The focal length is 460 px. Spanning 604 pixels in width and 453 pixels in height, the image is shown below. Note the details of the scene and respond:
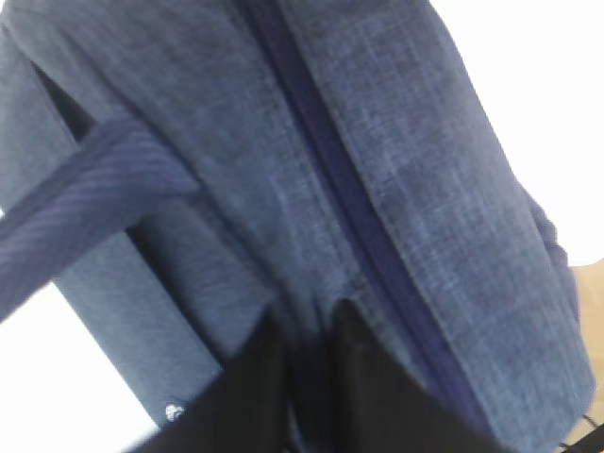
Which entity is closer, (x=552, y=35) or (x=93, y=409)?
(x=93, y=409)

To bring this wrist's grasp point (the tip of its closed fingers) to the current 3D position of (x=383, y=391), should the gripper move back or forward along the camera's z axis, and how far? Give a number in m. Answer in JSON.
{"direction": "back", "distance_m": 0.043}

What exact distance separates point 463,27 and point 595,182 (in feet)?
0.614

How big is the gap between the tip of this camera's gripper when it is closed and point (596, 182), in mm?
401

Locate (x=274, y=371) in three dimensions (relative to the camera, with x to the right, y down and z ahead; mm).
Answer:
(-5, 29, 84)

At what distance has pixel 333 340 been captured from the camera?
10.1 centimetres

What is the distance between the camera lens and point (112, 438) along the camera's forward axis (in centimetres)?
26.8

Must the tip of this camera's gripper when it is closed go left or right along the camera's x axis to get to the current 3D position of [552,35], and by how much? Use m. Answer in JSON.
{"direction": "right", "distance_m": 0.209}

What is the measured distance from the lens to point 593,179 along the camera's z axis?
1.369 ft

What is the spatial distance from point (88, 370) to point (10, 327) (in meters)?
0.046

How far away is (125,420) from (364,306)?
219 mm

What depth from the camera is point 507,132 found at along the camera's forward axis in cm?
38.0

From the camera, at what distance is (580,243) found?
413mm

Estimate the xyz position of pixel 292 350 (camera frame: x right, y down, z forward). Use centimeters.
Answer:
(-0.2, 3.0, 9.9)

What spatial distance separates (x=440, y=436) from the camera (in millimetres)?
64

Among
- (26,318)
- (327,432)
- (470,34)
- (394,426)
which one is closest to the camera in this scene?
(394,426)

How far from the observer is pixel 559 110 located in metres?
0.399

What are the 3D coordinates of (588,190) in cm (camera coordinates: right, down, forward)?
(25.3, -1.9, 41.5)

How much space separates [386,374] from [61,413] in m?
0.244

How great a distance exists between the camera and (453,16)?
1.176 ft

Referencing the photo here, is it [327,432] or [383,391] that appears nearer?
[383,391]

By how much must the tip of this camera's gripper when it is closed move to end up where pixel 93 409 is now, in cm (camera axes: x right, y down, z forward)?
(-12.0, 7.6, 14.5)

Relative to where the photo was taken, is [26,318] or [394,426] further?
[26,318]

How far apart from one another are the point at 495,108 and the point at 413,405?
1.152 ft

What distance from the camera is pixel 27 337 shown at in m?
0.253

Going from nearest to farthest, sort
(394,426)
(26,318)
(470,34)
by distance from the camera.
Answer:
(394,426) → (26,318) → (470,34)
